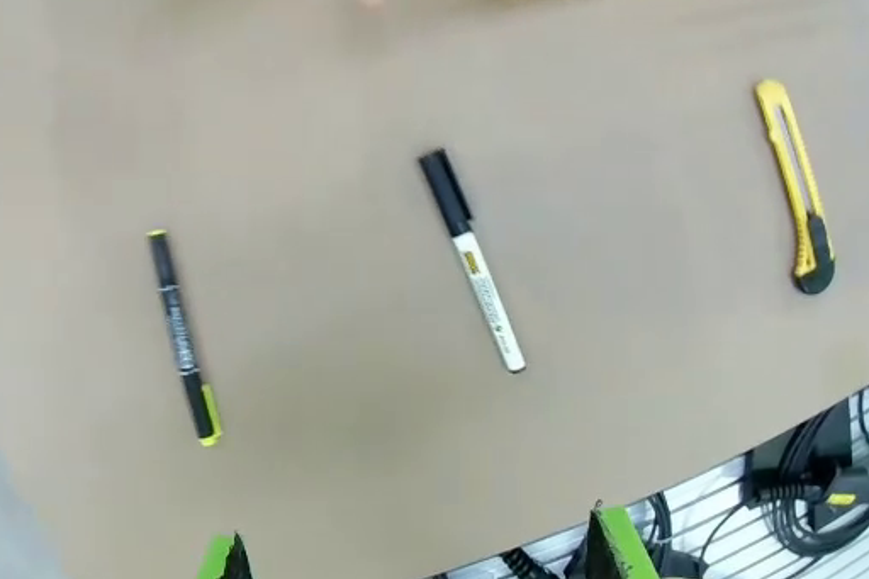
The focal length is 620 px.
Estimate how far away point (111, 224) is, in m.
0.343
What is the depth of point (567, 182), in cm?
33.6
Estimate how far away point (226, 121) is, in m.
0.330
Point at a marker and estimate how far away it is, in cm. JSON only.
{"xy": [435, 163], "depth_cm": 32.8}
